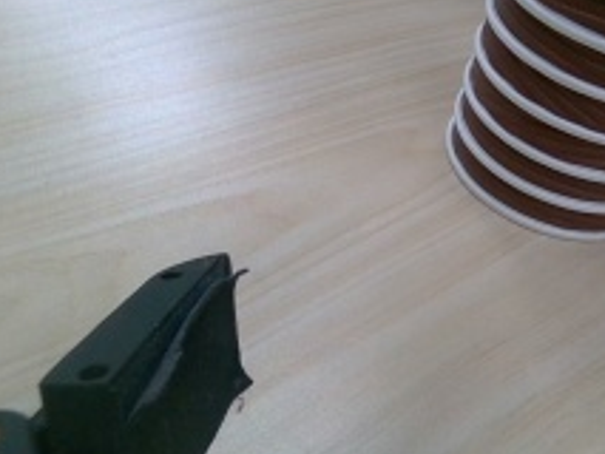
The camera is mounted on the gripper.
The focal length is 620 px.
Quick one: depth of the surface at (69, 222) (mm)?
about 204 millimeters
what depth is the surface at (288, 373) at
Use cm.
about 17.2 centimeters
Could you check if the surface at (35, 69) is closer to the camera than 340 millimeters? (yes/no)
yes
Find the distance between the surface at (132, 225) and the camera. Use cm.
about 20.5 centimeters
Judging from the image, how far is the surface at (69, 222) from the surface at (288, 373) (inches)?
about 3.3 inches
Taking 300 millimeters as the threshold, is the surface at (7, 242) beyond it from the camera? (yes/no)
no
